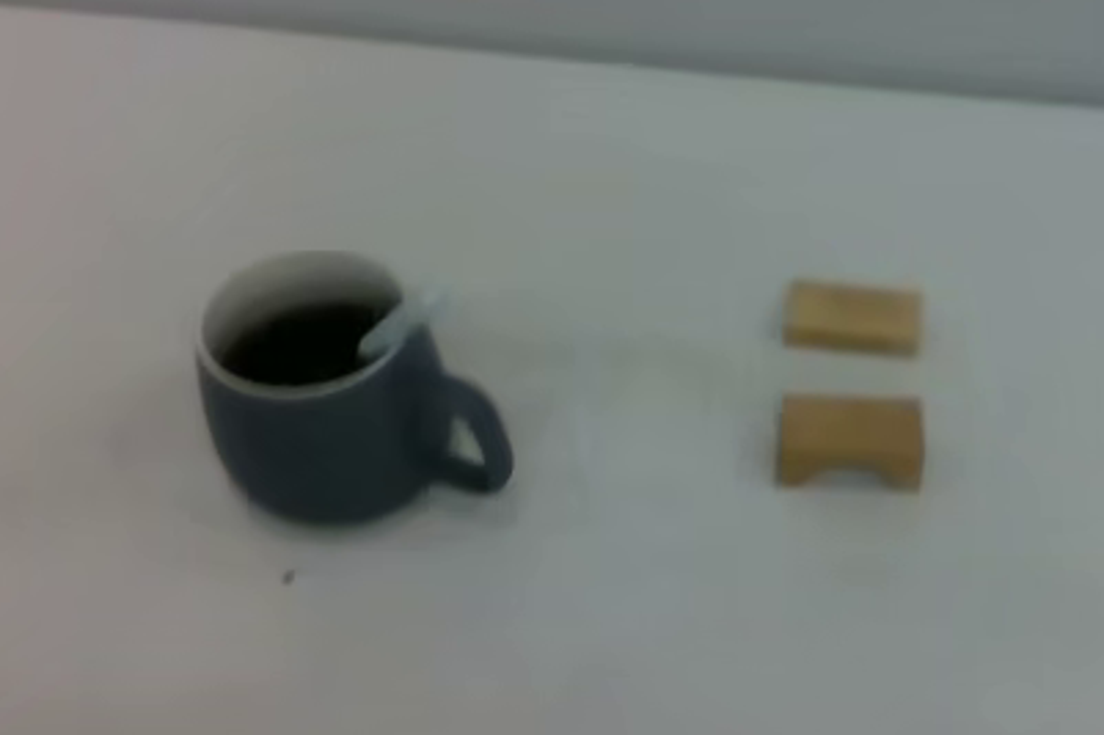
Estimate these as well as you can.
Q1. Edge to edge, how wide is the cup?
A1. About 0.09 metres

